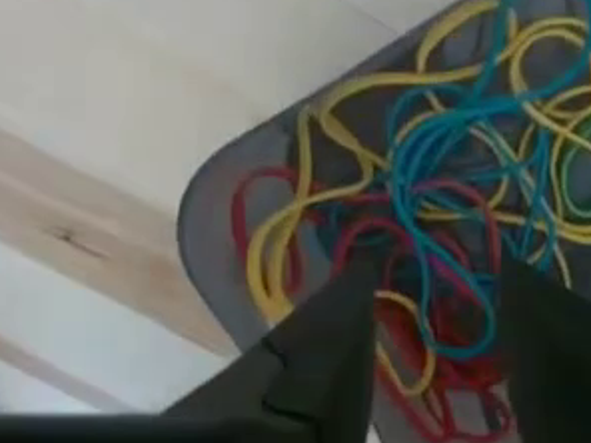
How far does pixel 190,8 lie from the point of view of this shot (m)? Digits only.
0.213
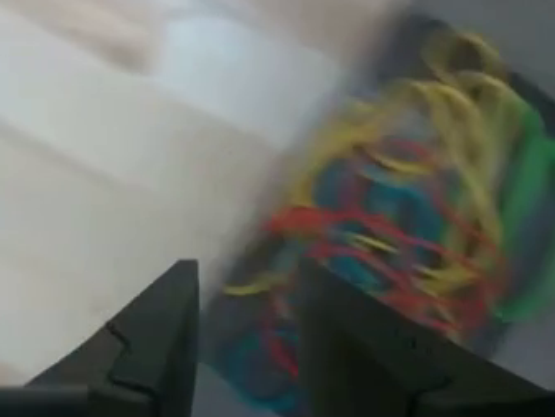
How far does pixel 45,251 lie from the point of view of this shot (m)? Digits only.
0.216
